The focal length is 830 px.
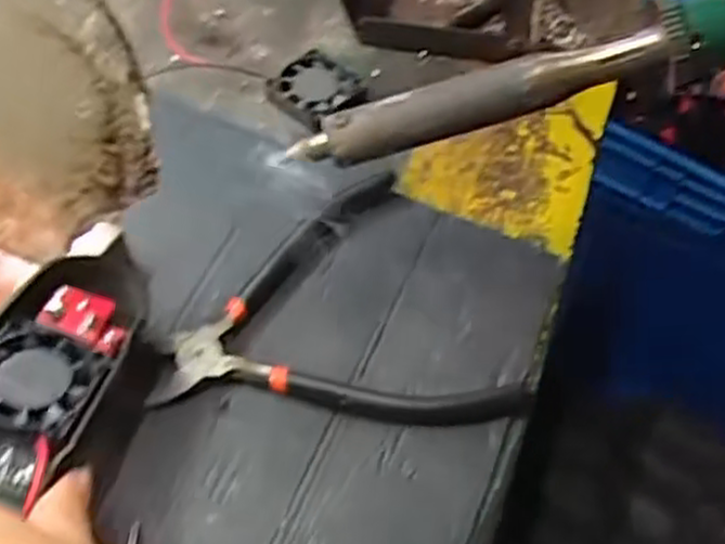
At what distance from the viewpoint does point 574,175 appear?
42.3cm

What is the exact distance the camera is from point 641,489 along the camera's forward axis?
466mm

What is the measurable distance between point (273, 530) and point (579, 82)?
19.9 cm

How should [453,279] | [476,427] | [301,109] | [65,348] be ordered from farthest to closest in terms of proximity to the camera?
[301,109] → [453,279] → [476,427] → [65,348]

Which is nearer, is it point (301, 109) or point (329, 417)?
point (329, 417)

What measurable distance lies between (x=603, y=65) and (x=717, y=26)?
38 millimetres

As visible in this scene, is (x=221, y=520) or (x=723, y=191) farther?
(x=723, y=191)

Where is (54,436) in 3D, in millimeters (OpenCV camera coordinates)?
(-104, 56, 284)

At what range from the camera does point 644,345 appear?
110.7 centimetres

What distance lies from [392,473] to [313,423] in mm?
39

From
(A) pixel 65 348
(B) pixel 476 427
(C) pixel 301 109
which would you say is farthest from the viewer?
(C) pixel 301 109

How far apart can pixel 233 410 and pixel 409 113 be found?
13.9 cm

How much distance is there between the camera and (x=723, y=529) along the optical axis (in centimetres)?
44.2

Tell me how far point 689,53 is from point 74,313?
0.789ft

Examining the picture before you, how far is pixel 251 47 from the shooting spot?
46.8 cm

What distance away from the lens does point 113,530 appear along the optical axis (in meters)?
0.304

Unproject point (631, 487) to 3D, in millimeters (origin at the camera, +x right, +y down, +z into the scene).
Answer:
(152, 121, 467)

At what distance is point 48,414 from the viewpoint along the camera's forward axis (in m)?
0.289

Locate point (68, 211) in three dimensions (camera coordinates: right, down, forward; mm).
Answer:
(-116, -24, 331)

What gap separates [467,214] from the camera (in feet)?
1.341

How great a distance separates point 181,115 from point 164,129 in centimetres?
1.9

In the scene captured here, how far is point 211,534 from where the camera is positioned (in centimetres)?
31.2

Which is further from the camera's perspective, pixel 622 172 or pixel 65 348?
pixel 622 172
